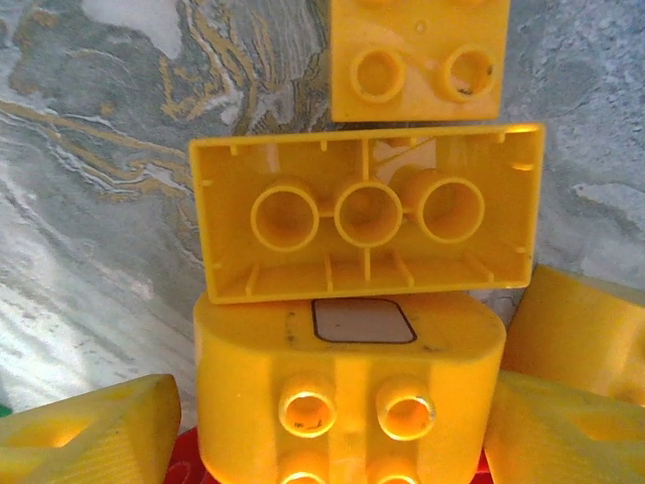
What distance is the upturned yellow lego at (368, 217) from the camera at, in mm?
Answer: about 82 millimeters
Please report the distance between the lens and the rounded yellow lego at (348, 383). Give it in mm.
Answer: about 66 millimeters
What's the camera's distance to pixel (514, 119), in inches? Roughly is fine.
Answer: about 4 inches
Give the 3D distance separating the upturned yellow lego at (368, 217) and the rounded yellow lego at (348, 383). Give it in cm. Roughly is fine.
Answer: about 3 centimeters
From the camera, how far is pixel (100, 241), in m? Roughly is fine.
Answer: about 0.10 meters
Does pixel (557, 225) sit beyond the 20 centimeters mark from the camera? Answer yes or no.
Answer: no
